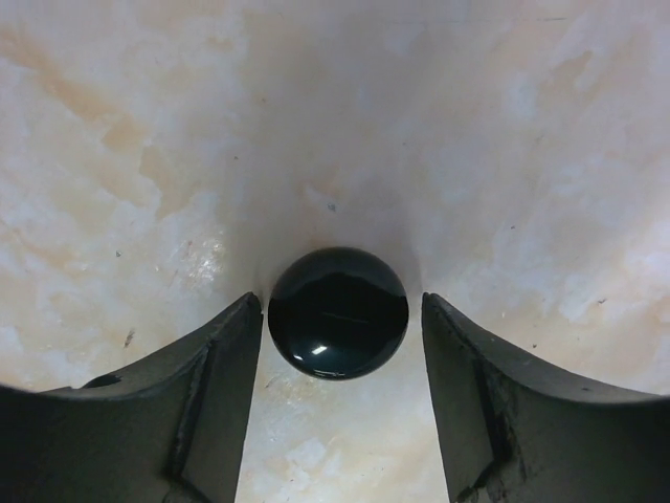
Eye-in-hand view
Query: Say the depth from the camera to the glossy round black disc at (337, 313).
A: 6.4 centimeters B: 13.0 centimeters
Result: B: 13.0 centimeters
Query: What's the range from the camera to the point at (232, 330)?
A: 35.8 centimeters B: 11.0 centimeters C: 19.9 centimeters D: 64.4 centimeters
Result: B: 11.0 centimeters
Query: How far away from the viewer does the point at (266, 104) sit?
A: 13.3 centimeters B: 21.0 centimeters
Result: A: 13.3 centimeters
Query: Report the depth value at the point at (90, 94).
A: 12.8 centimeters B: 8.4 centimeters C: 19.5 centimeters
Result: A: 12.8 centimeters
